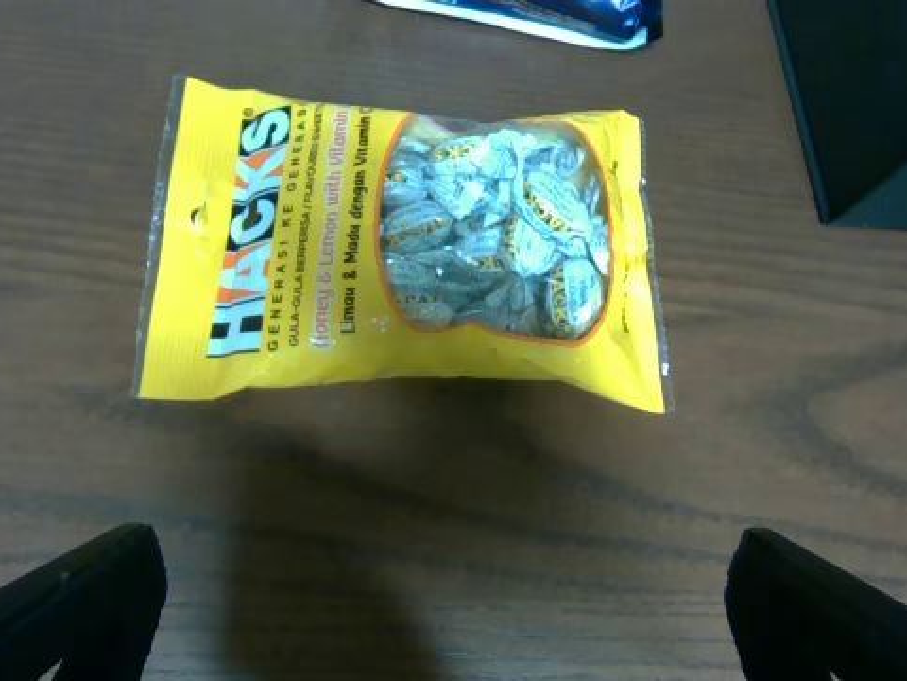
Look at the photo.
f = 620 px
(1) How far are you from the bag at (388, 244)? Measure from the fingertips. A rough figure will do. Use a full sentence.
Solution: The gap from the gripper tips to the bag at (388, 244) is around 0.11 metres.
